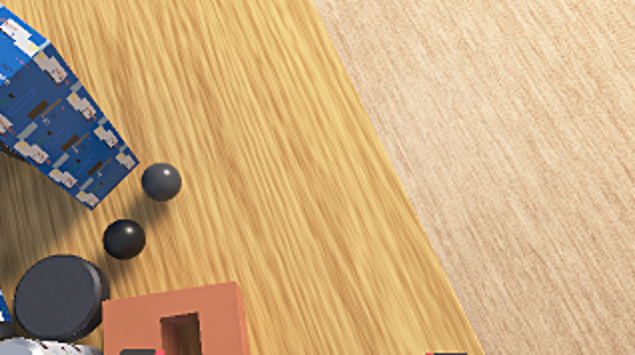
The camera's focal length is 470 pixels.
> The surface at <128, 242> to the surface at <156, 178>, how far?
About 7.1 centimetres.
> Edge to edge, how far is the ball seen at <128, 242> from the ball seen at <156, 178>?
About 3.0 centimetres.
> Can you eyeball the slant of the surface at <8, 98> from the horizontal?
About 90 deg.
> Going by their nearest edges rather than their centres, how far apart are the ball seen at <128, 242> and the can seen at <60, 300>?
About 1.8 centimetres.
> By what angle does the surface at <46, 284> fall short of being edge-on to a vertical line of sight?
About 90 deg.
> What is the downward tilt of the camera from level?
About 67 deg.
